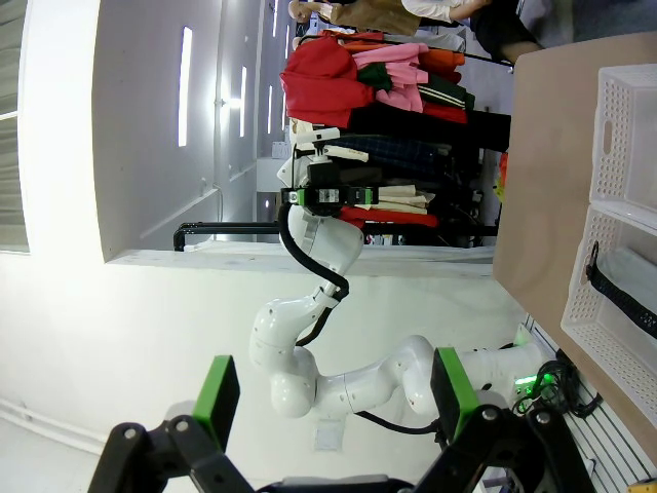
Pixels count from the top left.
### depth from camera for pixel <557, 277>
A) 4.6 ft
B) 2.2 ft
B

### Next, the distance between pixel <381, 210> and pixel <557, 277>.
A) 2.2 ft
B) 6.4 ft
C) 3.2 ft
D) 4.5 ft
D

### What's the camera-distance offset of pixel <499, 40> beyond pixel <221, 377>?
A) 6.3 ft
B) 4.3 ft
B

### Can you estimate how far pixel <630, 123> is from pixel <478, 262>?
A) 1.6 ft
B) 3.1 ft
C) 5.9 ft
C

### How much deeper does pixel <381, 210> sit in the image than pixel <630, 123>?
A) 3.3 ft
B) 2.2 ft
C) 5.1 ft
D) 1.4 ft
C

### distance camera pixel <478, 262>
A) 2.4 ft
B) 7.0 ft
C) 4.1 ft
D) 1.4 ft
B

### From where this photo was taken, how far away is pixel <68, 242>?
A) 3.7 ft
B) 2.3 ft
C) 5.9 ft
C

